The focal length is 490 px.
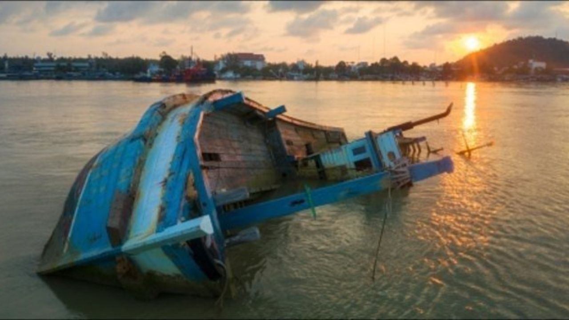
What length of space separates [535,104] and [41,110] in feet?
161

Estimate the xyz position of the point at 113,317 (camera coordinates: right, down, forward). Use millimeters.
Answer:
(-2476, 2271, 7074)

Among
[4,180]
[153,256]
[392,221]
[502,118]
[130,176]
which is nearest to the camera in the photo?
[153,256]

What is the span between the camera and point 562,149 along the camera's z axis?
72.7 feet

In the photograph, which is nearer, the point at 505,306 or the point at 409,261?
the point at 505,306

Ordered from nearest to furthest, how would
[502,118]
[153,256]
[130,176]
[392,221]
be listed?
[153,256]
[130,176]
[392,221]
[502,118]

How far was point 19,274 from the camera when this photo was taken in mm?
8586

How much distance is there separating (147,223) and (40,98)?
56.2 meters

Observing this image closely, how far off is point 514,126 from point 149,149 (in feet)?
95.7

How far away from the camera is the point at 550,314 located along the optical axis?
24.0 feet

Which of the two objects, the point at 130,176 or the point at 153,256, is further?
the point at 130,176

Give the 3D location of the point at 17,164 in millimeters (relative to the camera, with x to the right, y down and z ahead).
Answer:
(-9822, 155, 17984)

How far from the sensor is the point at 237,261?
927cm

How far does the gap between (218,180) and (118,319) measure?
4.67 meters

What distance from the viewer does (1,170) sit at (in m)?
16.8

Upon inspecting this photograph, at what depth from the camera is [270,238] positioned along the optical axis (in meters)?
10.6

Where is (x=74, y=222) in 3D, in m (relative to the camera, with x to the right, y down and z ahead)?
(-3.44, 1.03, 8.01)

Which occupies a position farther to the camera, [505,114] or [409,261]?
[505,114]

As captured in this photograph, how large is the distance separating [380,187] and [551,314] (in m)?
3.13

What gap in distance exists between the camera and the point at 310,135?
17.4 metres

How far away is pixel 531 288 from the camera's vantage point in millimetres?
8094

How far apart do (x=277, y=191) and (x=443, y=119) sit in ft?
87.9

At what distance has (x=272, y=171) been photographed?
15.0 metres
